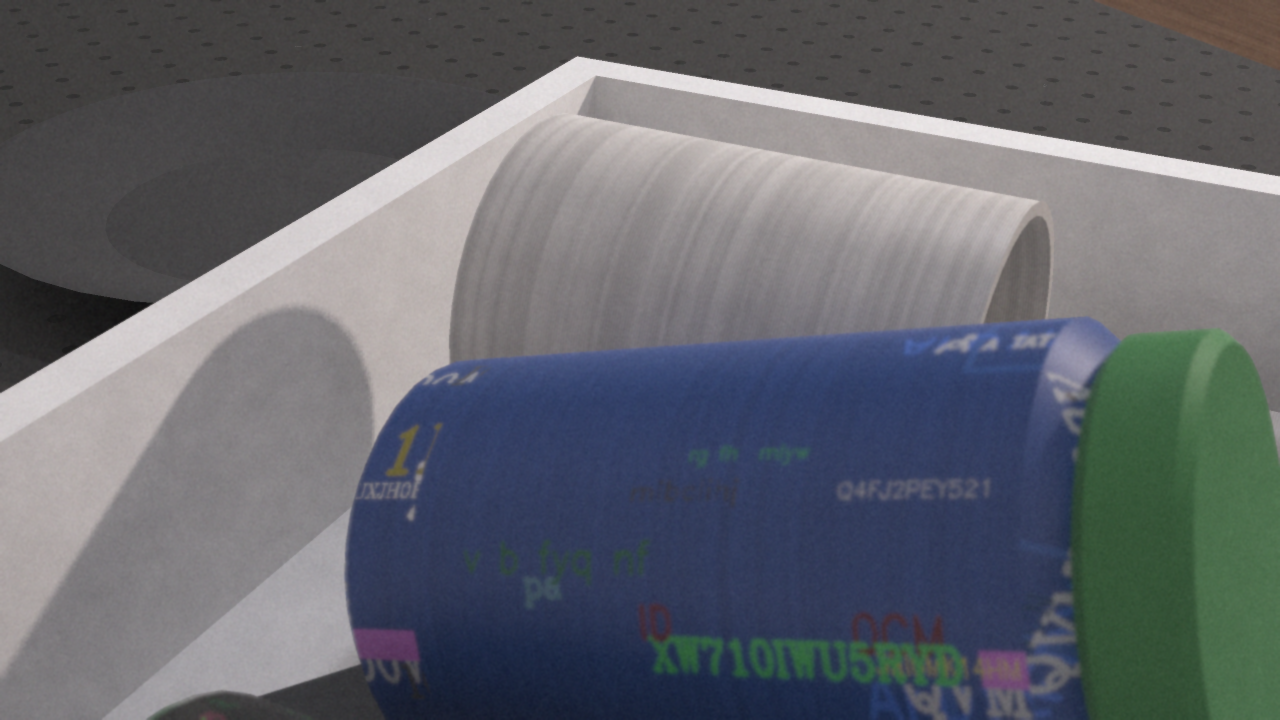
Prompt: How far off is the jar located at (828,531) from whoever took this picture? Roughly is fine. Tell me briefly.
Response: Roughly 0.22m from the viewpoint.

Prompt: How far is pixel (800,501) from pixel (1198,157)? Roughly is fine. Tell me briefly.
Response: That's roughly 0.46m.

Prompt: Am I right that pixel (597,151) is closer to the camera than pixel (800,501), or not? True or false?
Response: False

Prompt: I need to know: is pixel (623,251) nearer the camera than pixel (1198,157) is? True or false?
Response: True

